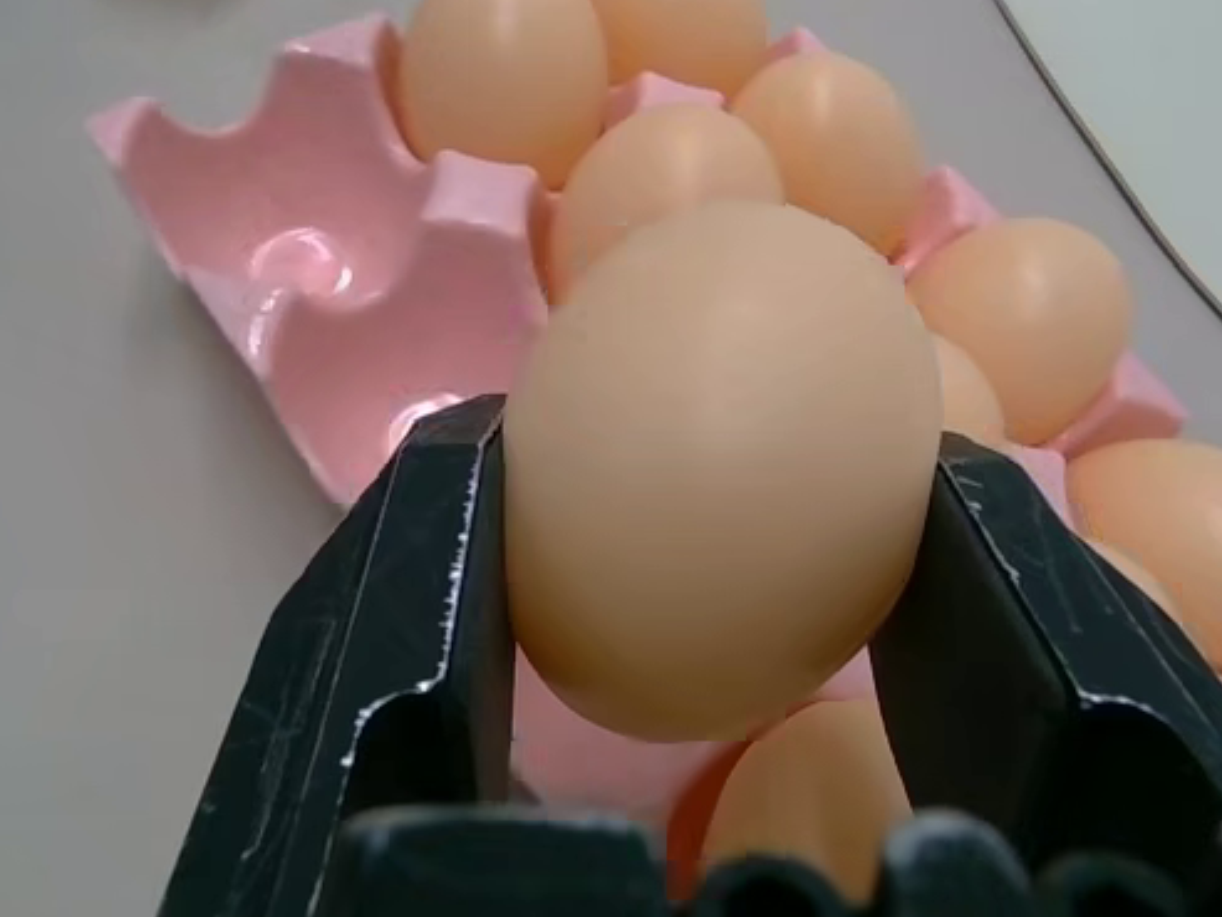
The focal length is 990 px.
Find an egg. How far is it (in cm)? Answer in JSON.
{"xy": [720, 462], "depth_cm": 7.3}
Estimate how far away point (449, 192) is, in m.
0.162
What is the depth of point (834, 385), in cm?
7.5
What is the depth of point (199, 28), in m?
0.209
